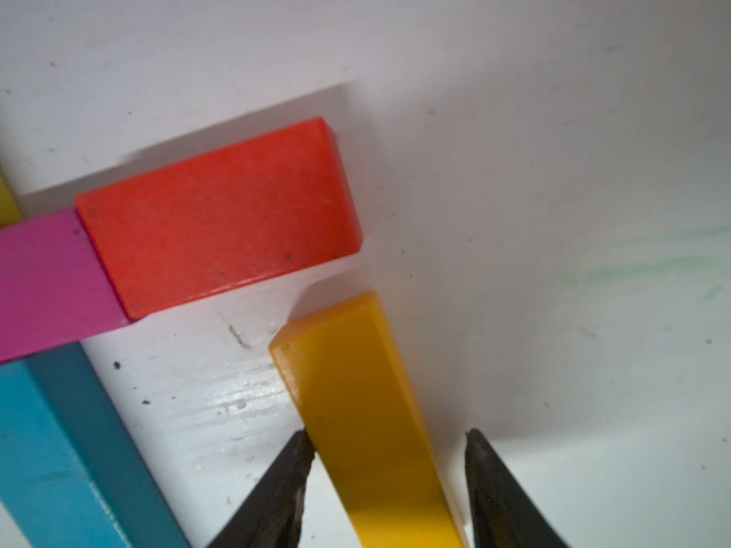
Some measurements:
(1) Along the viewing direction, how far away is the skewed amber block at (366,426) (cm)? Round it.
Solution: 8 centimeters
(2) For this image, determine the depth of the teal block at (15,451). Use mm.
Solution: 88 millimeters
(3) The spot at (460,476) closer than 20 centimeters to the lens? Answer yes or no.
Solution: Yes
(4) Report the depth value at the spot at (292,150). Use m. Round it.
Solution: 0.07 meters
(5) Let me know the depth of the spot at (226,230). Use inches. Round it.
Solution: 3 inches
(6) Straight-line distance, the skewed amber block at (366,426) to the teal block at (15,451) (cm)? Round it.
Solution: 10 centimeters
